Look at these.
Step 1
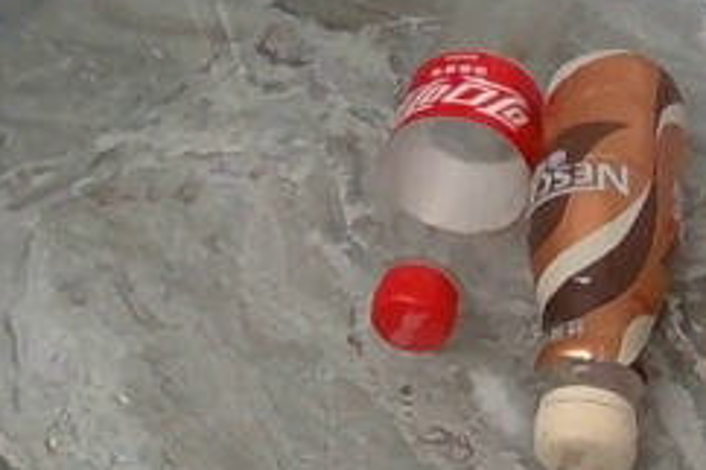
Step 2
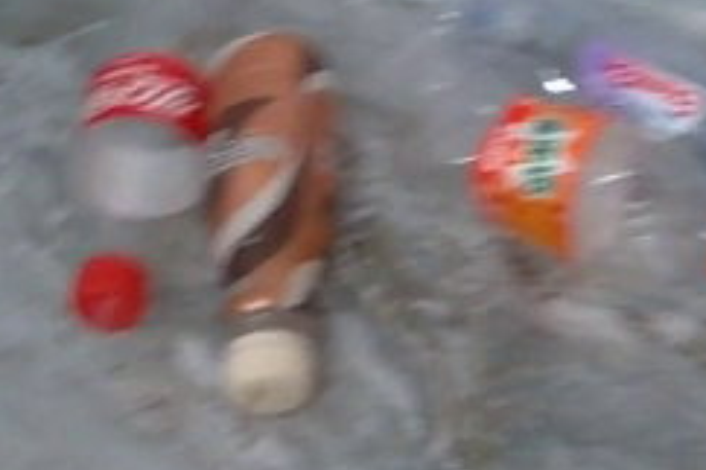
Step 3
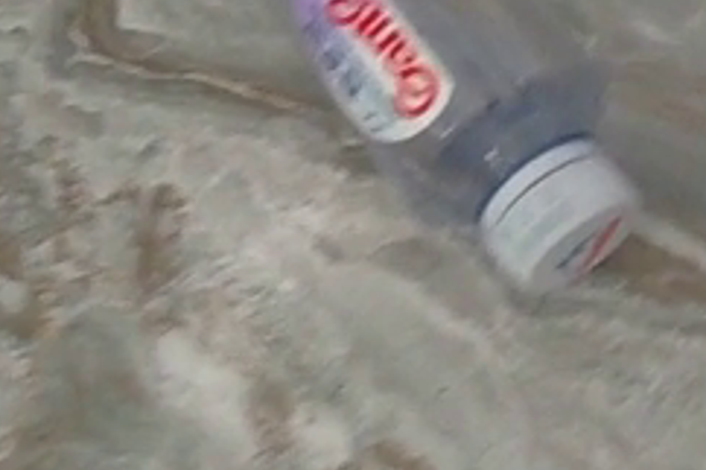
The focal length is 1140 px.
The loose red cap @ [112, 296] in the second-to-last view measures 1.2 in across.
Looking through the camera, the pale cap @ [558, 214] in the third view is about 9.4 in away.
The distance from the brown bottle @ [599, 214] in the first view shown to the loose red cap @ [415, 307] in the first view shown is 2.8 in.
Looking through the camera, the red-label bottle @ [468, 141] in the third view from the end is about 17.7 in away.
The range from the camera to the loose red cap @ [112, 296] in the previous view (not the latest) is 17.3 in.
